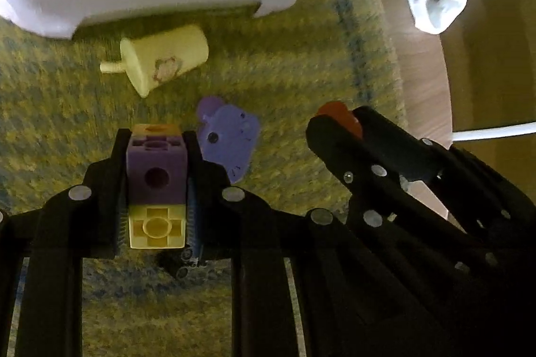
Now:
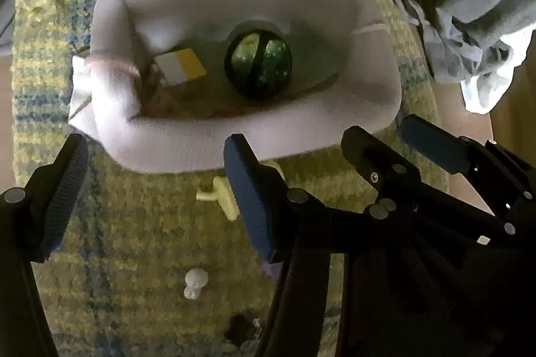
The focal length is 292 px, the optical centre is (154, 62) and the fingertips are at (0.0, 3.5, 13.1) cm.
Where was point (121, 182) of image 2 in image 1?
[14, 57]
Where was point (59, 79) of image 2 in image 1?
out of view
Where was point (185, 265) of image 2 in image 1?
[93, 162]
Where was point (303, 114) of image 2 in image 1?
out of view
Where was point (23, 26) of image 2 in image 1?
out of view
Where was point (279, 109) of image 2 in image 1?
out of view
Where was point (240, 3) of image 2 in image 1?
out of view
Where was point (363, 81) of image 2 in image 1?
out of view
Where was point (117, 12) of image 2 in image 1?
out of view
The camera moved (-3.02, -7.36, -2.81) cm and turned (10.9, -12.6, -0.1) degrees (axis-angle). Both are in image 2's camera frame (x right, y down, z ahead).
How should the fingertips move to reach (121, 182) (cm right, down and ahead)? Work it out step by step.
In image 1: (14, 57)
Lens distortion: too large to triangulate
Depth ≈ 25.4 cm
Right of the camera ≈ -3.1 cm
Down from the camera ≈ 11.1 cm
From the fingertips = (right, down, depth) - fingertips = (-3.1, 11.1, 25.4) - (0.0, 3.5, 13.1) = (-3.1, 7.6, 12.3) cm
Would closing now pinch that exact spot? no
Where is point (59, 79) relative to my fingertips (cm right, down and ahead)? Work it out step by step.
In image 1: out of view, so can't triangulate
Depth ≈ 29.1 cm
Right of the camera ≈ -9.8 cm
Down from the camera ≈ 1.7 cm
From the fingertips = (right, down, depth) - fingertips = (-9.8, 1.7, 29.1) - (0.0, 3.5, 13.1) = (-9.8, -1.8, 16.0) cm
Would closing now pinch that exact spot? no
